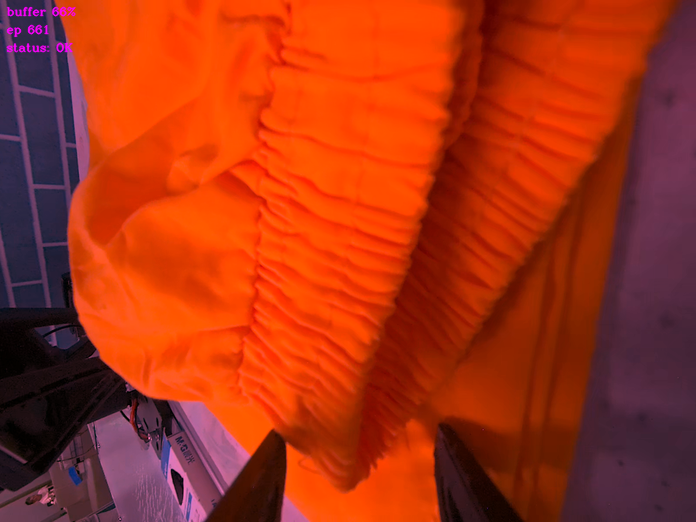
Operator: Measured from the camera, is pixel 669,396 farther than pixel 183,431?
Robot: nope
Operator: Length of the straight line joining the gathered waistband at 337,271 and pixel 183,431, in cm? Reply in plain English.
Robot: Between the gathered waistband at 337,271 and pixel 183,431, the distance is 30.1 centimetres.
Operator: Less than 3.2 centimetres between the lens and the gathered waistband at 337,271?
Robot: nope
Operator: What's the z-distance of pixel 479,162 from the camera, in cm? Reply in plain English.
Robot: The range from the camera to pixel 479,162 is 6.6 centimetres.
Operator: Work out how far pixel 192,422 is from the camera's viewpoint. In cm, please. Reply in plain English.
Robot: The distance between the lens and pixel 192,422 is 26.5 centimetres.
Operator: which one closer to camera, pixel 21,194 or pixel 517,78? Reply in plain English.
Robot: The nearer to the camera, of pixel 21,194 and pixel 517,78, is pixel 517,78.
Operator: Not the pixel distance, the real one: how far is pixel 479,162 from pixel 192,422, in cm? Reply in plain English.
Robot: The vector from pixel 479,162 to pixel 192,422 has a length of 30.5 centimetres.
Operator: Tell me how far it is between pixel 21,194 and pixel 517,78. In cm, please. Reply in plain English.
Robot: The direct distance between pixel 21,194 and pixel 517,78 works out to 64.6 centimetres.
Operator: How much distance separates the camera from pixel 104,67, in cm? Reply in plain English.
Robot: The range from the camera to pixel 104,67 is 12.9 centimetres.
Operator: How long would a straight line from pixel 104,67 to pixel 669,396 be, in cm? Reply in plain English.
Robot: Pixel 104,67 and pixel 669,396 sit about 21.4 centimetres from each other.
